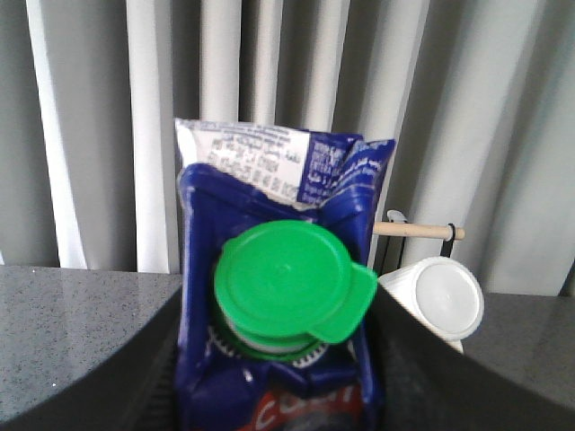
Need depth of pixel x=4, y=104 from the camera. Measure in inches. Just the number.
21.4
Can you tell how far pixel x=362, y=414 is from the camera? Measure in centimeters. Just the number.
9.1
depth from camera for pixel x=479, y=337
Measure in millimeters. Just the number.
598
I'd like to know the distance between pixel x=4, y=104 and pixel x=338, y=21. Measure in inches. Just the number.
16.3
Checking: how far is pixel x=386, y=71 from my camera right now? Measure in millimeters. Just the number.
505
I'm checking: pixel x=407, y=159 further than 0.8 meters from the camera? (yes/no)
No
